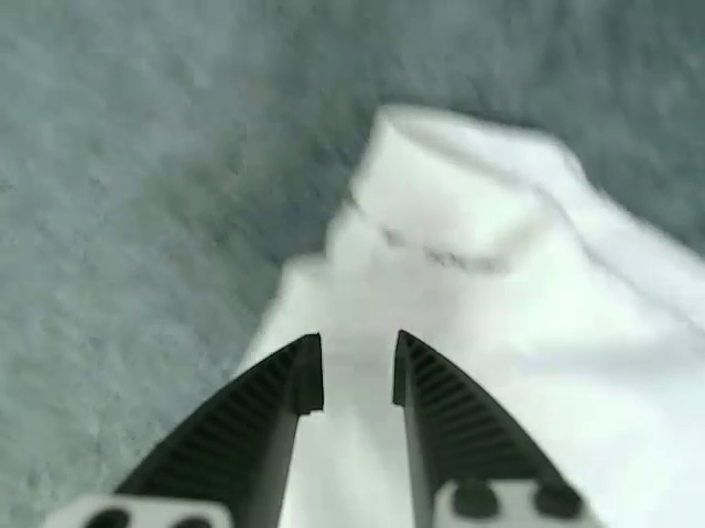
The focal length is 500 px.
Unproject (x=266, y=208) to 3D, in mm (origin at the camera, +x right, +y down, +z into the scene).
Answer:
(-28, -19, 164)

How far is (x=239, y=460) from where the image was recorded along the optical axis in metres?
0.089

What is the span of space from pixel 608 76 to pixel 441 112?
4.9 cm

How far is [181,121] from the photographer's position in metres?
0.169

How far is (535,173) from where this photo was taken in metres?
0.150

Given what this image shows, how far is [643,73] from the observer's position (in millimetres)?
145

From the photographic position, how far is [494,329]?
0.495 feet

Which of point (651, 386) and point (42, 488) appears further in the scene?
point (42, 488)

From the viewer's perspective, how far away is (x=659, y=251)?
0.144 metres

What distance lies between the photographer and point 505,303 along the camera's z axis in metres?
0.150

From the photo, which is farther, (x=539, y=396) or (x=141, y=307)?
(x=141, y=307)

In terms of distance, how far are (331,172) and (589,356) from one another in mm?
96

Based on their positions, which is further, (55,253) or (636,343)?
(55,253)

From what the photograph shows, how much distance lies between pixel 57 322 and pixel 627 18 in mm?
209

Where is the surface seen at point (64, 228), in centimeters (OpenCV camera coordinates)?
(-10.1, -1.3, 17.6)

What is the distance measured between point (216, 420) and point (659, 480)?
12.8cm

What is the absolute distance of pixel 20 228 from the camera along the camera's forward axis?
0.179 metres

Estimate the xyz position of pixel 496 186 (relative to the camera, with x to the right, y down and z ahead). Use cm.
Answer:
(4.4, -2.4, 15.2)

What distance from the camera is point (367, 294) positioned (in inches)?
6.20

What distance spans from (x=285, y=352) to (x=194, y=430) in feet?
0.110
